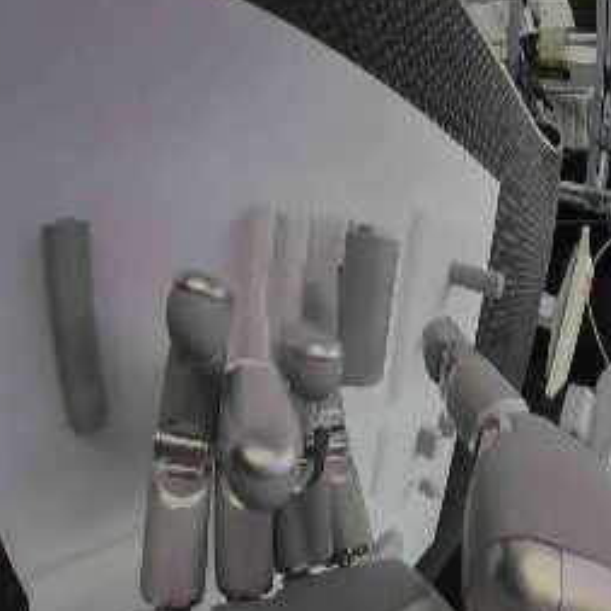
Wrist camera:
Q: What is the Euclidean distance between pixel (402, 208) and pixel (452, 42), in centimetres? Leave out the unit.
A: 12.8
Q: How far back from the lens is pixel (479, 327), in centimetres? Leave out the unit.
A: 32.6
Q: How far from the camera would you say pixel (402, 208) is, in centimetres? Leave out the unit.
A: 19.4
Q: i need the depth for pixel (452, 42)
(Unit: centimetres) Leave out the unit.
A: 20.8
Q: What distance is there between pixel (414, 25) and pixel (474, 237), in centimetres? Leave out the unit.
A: 15.9
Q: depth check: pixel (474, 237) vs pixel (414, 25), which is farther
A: pixel (474, 237)
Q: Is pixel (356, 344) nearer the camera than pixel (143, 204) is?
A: no
